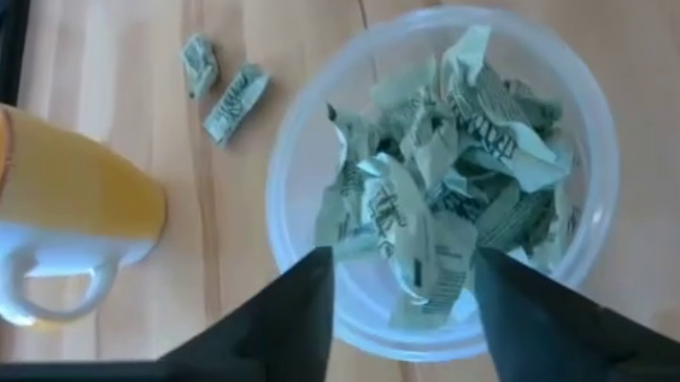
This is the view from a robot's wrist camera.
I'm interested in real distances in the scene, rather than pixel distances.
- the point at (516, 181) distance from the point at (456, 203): 2 cm
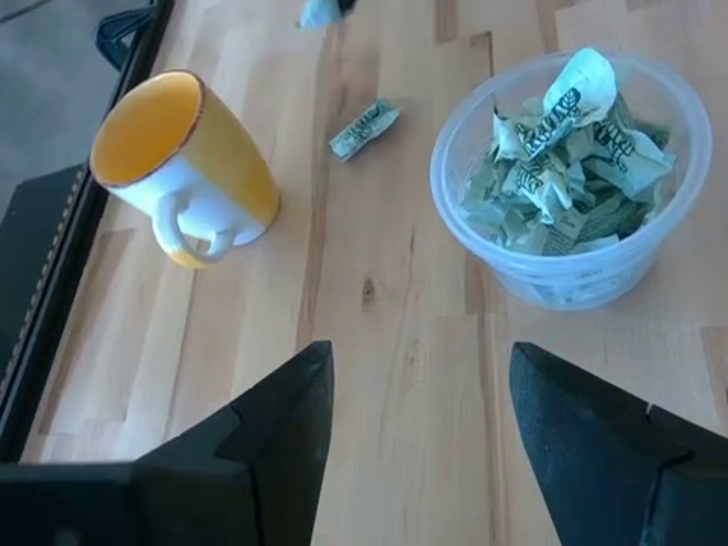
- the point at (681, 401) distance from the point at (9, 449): 44 cm
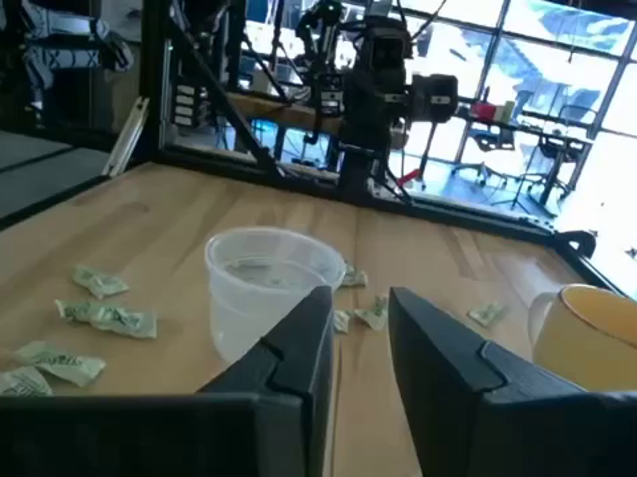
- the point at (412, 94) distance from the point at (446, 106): 5 cm
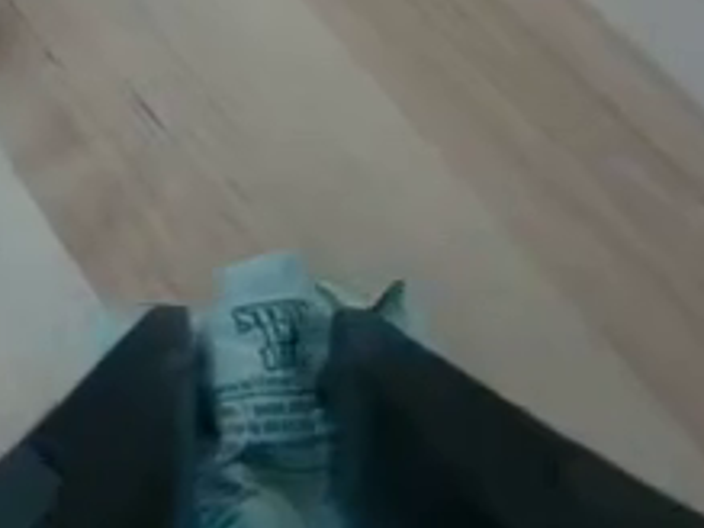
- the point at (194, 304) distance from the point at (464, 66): 5 cm
